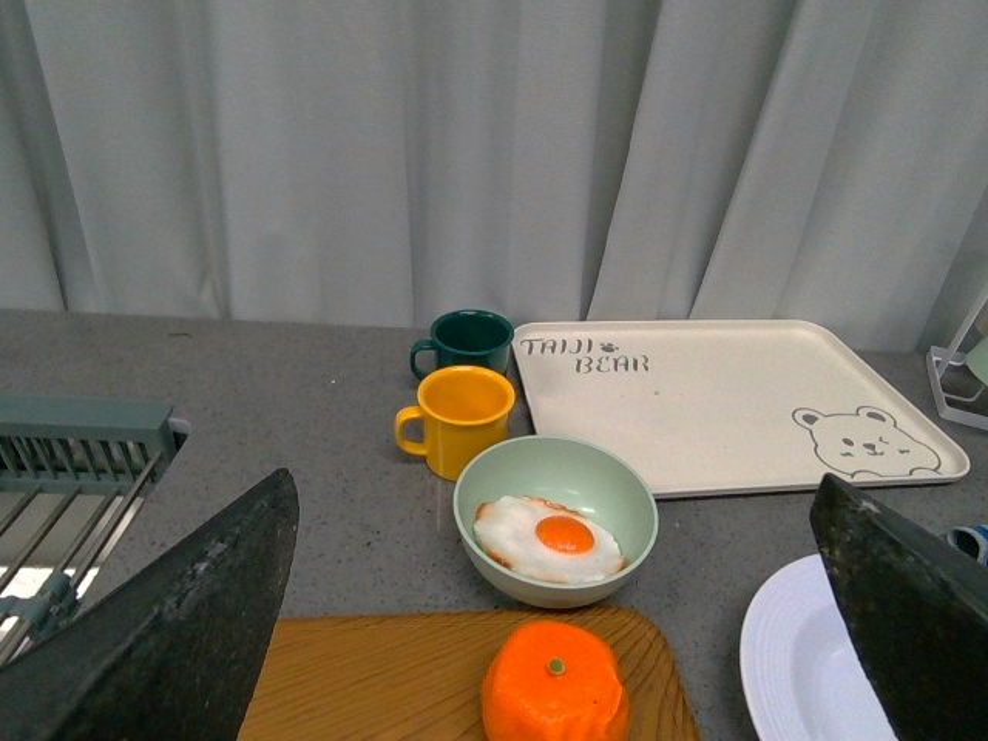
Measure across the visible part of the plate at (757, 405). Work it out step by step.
True size ≈ 38.2 cm
Opposite edges: (531, 411), (912, 405)
Apparent size = √((912 - 531)² + (411 - 405)²) = 381 px
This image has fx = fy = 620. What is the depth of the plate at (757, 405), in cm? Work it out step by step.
Distance from the camera = focal length × true size / apparent size = 620 × 38.2 / 381 = 62.2 cm
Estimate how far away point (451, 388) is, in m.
0.51
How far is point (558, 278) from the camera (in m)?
0.67
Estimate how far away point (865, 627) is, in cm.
8.6
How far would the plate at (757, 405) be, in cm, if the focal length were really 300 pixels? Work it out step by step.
Distance from the camera = focal length × true size / apparent size = 300 × 38.2 / 381 = 30.1 cm
